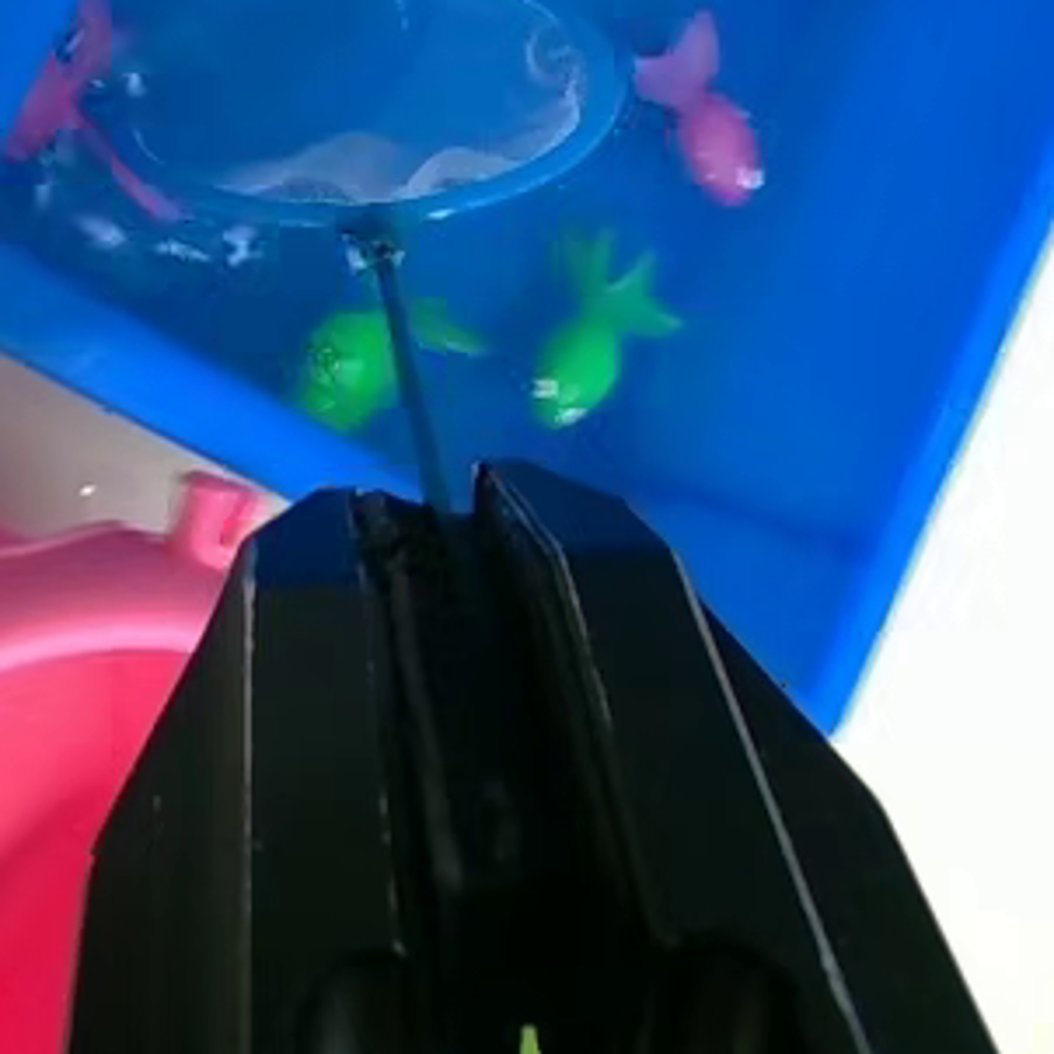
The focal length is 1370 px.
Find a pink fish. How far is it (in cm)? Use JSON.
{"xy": [720, 148], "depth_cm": 26.3}
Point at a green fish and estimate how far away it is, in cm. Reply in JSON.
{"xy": [581, 368], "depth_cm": 26.0}
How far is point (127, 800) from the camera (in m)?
0.064
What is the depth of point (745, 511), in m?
0.243
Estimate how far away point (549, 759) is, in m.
0.067
